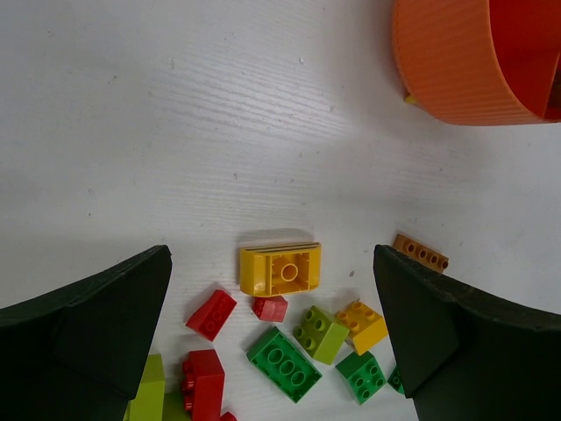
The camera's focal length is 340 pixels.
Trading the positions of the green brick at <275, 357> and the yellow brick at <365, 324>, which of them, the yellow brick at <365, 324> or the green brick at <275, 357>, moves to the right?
the green brick
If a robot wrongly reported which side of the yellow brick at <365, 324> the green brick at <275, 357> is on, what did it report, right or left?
right
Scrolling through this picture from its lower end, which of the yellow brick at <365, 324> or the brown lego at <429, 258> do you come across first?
the yellow brick
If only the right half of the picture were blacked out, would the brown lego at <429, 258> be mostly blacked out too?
yes
